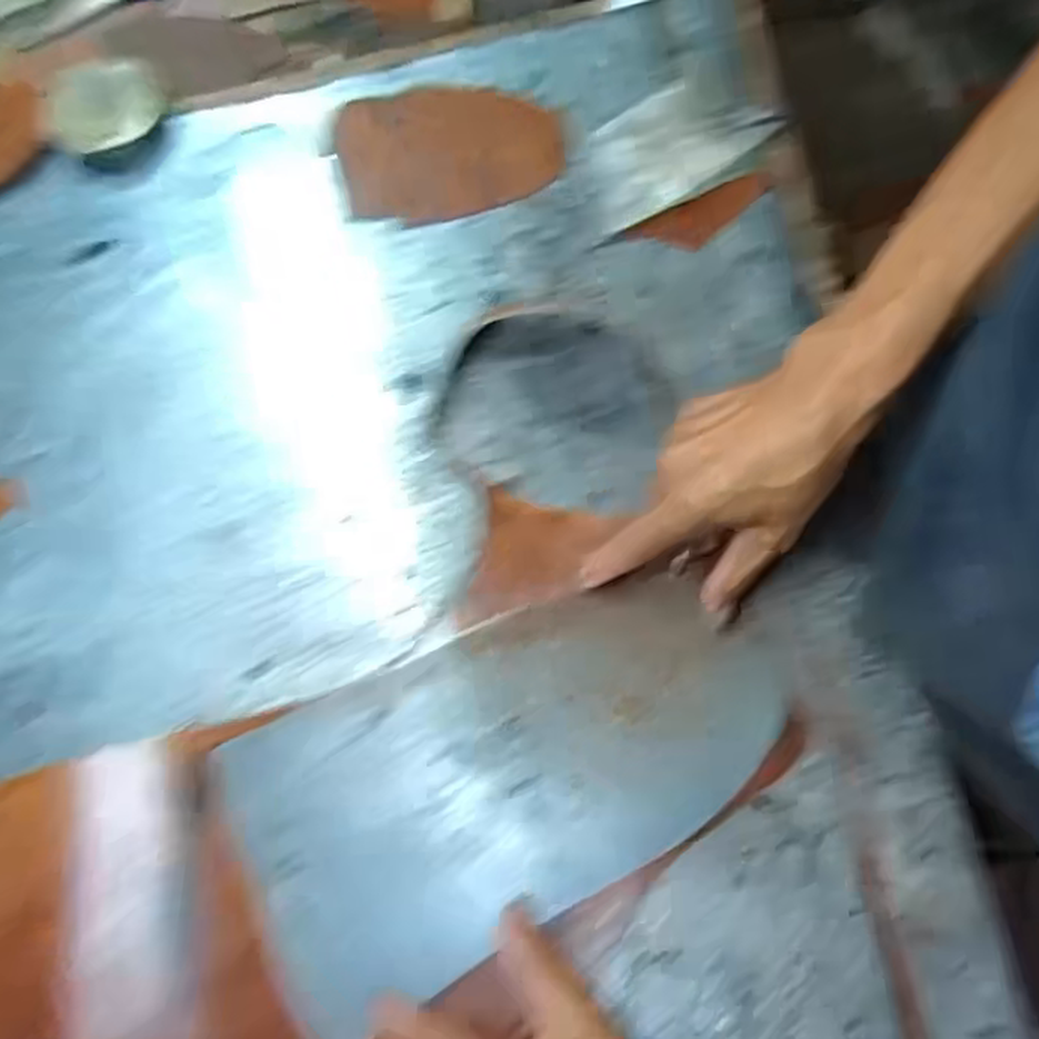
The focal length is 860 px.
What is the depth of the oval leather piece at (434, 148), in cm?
56.9
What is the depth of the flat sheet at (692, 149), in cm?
55.5
